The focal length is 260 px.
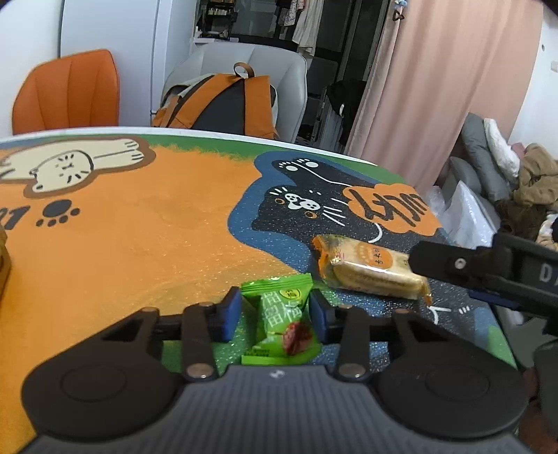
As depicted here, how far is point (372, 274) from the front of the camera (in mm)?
181

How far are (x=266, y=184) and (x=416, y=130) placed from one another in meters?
1.555

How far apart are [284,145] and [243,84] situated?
14.58 inches

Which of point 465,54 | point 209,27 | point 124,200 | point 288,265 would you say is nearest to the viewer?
point 288,265

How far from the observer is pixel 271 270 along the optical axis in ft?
0.645

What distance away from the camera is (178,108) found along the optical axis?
60.5 centimetres

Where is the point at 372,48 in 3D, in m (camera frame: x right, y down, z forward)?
(0.887, -1.705, 1.843)

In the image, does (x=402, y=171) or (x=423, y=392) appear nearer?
(x=423, y=392)

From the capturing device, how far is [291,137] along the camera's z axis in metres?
0.670

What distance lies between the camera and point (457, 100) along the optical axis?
125.9 cm

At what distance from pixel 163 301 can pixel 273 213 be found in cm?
13.5

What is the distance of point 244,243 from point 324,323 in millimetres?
123

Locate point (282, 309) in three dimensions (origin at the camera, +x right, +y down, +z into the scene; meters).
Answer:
(0.003, 0.040, 0.132)

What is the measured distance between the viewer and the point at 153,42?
694mm

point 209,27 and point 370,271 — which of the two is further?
point 209,27

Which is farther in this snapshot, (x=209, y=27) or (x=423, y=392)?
(x=209, y=27)

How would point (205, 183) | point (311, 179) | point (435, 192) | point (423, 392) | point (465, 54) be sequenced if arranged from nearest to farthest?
point (423, 392) → point (205, 183) → point (311, 179) → point (465, 54) → point (435, 192)

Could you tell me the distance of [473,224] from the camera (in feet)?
3.137

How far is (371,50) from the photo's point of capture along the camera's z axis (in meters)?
1.881

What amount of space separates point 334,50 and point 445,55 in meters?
1.797

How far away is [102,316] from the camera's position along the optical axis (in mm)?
136

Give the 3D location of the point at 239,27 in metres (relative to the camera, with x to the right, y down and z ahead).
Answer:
(-0.424, -2.346, 2.265)

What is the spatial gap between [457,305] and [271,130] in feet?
1.805
